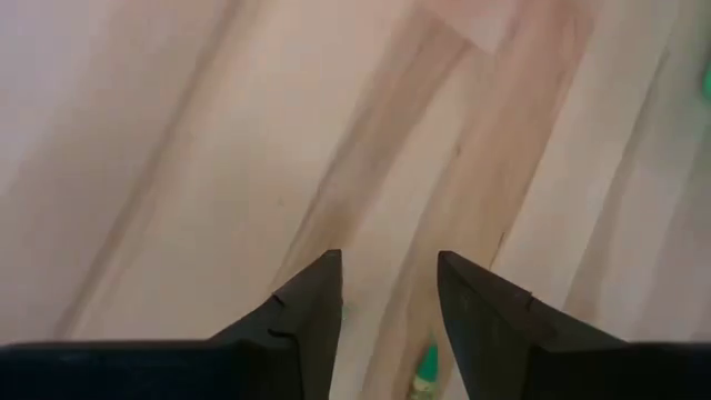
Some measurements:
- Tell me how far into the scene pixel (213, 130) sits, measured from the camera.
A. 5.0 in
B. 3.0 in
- A.
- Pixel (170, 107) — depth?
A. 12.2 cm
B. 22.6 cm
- A.
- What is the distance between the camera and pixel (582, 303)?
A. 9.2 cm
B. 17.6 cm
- B.
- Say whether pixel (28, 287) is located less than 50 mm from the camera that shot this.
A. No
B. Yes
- A.
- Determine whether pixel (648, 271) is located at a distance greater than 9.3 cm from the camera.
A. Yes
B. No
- A.
